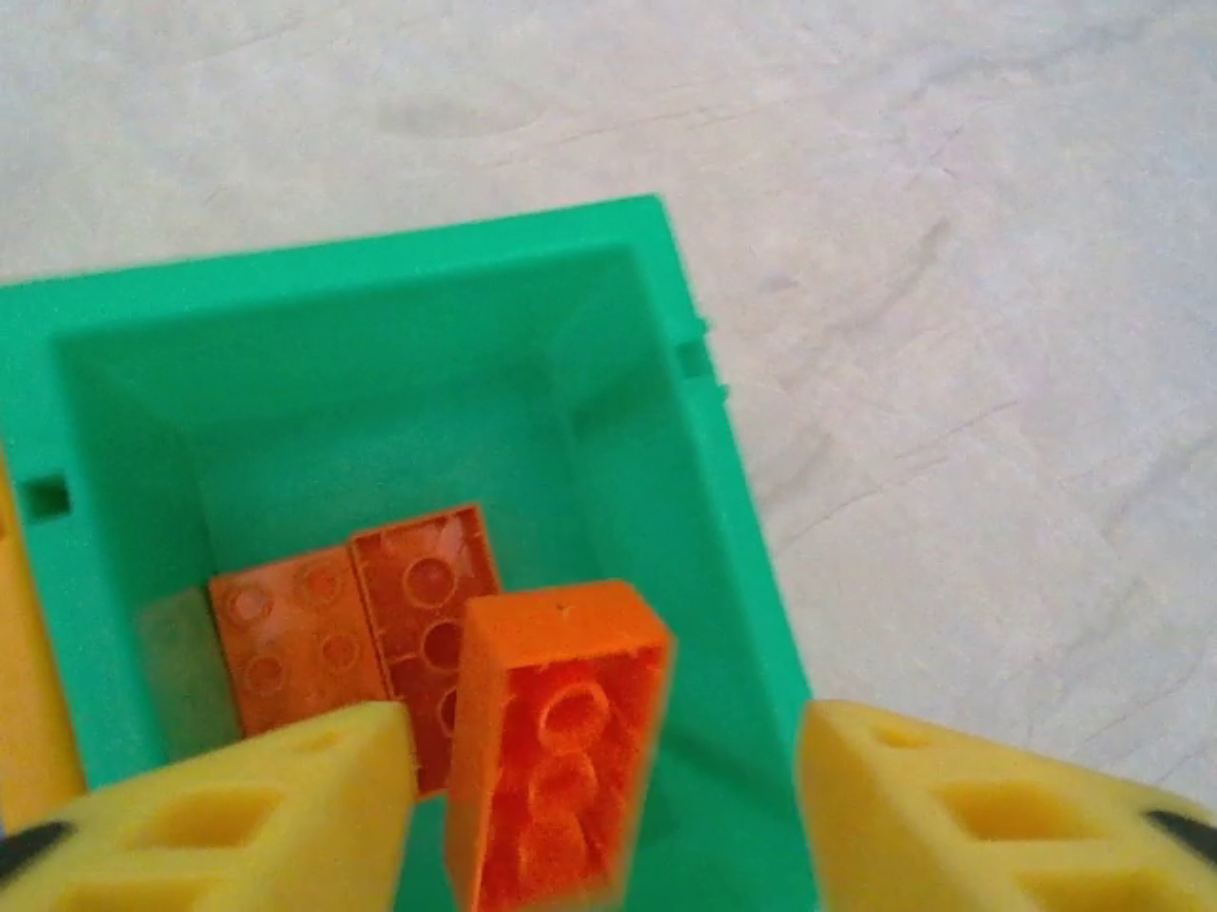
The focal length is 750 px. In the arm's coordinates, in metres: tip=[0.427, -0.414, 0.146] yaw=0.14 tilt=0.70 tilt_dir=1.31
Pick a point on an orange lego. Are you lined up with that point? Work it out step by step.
Orange lego: pixel (556, 751)
Going straight down, the gripper lands at: (579, 726)
Error right in the picture ≈ -0.003 m
Error up in the picture ≈ -0.004 m
Picture right, in the arm's axes = (cos(yaw), sin(yaw)) = (cos(0.14), sin(0.14)) = (0.990, 0.140)
Picture up, in the arm's axes = (-sin(yaw), cos(yaw)) = (-0.140, 0.990)
Move = error right × picture right + error up × picture up = -0.003 × (0.990, 0.140) + (-0.004) × (-0.140, 0.990) = (-0.002, -0.004) m
New position = tip + move = (0.427, -0.414) + (-0.002, -0.004) = (0.425, -0.418) m
Length of the move = √((-0.002)² + (-0.004)²) = 0.004 m
Lined up (within 0.02 m)? 0.004 < 0.02, so yes
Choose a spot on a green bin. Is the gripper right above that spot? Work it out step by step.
Green bin: pixel (381, 380)
Going straight down, the gripper lands at: (579, 726)
Error right in the picture ≈ -0.026 m
Error up in the picture ≈ 0.073 m
Picture right, in the arm's axes = (cos(yaw), sin(yaw)) = (cos(0.14), sin(0.14)) = (0.990, 0.140)
Picture up, in the arm's axes = (-sin(yaw), cos(yaw)) = (-0.140, 0.990)
Move = error right × picture right + error up × picture up = -0.026 × (0.990, 0.140) + 0.073 × (-0.140, 0.990) = (-0.036, 0.069) m
New position = tip + move = (0.427, -0.414) + (-0.036, 0.069) = (0.391, -0.345) m
Length of the move = √((-0.036)² + 0.069²) = 0.078 m
Lined up (within 0.02 m)? 0.078 ≥ 0.02, so no
